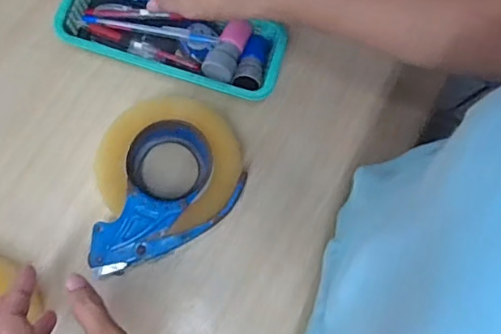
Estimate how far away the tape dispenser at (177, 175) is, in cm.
50.0
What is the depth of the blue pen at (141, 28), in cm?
53.6
